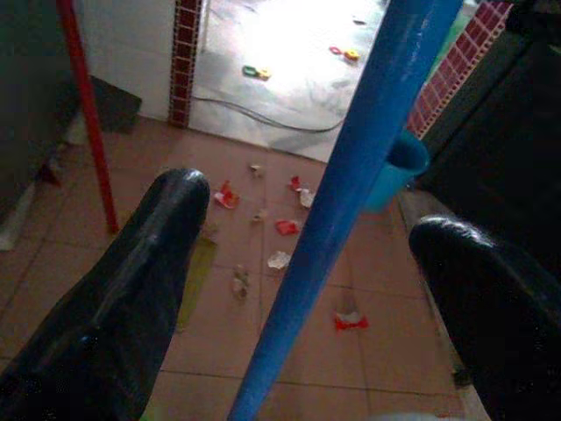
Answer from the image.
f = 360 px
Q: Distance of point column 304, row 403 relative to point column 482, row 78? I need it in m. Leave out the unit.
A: 1.160
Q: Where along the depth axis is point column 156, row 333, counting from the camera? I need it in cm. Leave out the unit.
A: 7.1
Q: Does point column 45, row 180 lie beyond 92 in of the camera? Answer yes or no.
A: No
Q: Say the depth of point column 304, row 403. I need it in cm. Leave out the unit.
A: 84.7
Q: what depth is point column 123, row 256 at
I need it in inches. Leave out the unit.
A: 2.6
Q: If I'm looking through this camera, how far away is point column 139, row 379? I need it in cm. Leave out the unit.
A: 6.6
